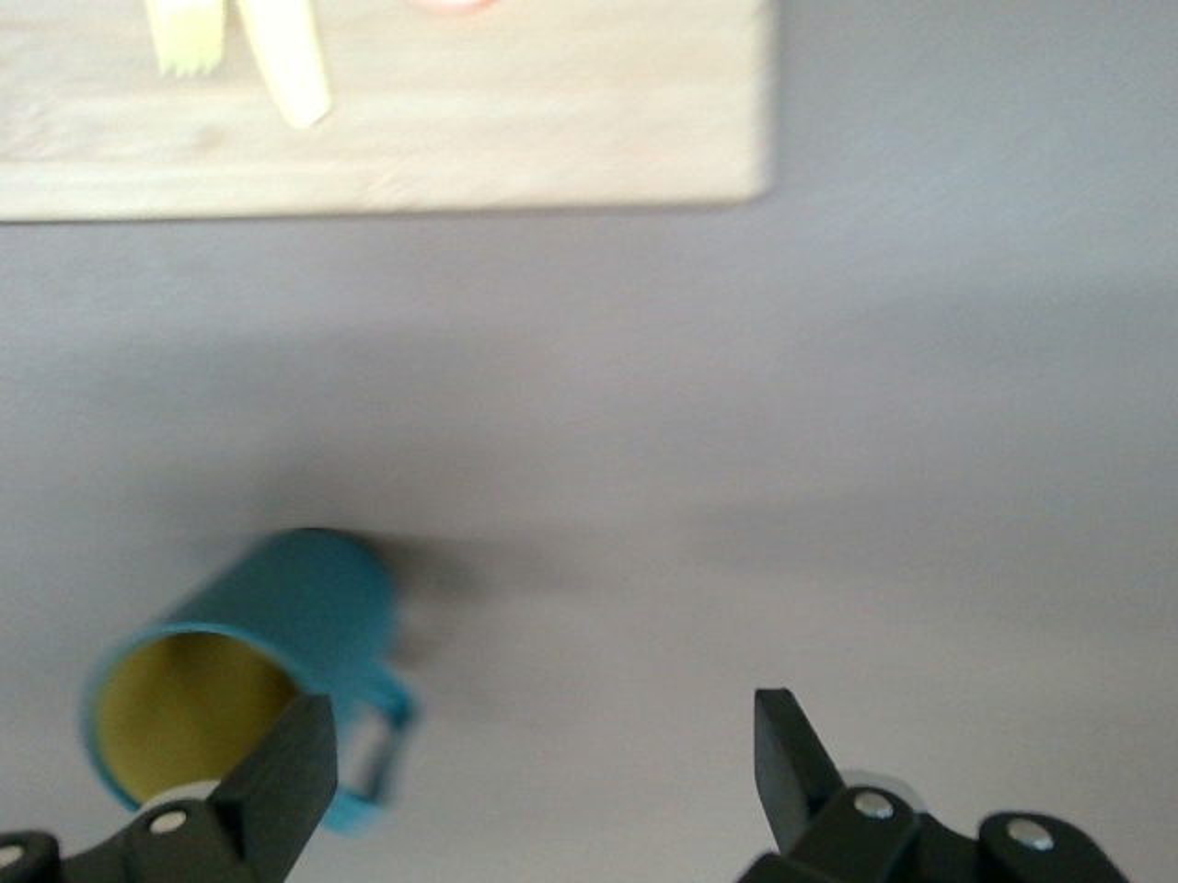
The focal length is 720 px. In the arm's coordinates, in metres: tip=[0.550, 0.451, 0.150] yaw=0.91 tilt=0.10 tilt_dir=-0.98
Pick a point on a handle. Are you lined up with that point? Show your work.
Handle: pixel (354, 810)
Going straight down, the gripper lands at: (576, 507)
Gap right in the picture ≈ -0.084 m
Gap up in the picture ≈ -0.098 m
Picture right, in the arm's axes = (cos(yaw), sin(yaw)) = (cos(0.91), sin(0.91)) = (0.614, 0.790)
Picture up, in the arm's axes = (-sin(yaw), cos(yaw)) = (-0.790, 0.614)
Move = gap right · picture right + gap up · picture up = -0.084 · (0.614, 0.790) + (-0.098) · (-0.790, 0.614) = (0.026, -0.127) m
New position = tip + move = (0.550, 0.451) + (0.026, -0.127) = (0.576, 0.324) m
Distance to move = √(0.026² + (-0.127)²) = 0.130 m
Lined up (within 0.02 m)? 0.130 ≥ 0.02, so no
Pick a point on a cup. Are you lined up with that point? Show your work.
Cup: pixel (297, 620)
Going straight down, the gripper lands at: (576, 507)
Gap right in the picture ≈ -0.093 m
Gap up in the picture ≈ -0.017 m
Picture right, in the arm's axes = (cos(yaw), sin(yaw)) = (cos(0.91), sin(0.91)) = (0.614, 0.790)
Picture up, in the arm's axes = (-sin(yaw), cos(yaw)) = (-0.790, 0.614)
Move = gap right · picture right + gap up · picture up = -0.093 · (0.614, 0.790) + (-0.017) · (-0.790, 0.614) = (-0.044, -0.084) m
New position = tip + move = (0.550, 0.451) + (-0.044, -0.084) = (0.506, 0.367) m
Distance to move = √((-0.044)² + (-0.084)²) = 0.095 m
Lined up (within 0.02 m)? 0.095 ≥ 0.02, so no
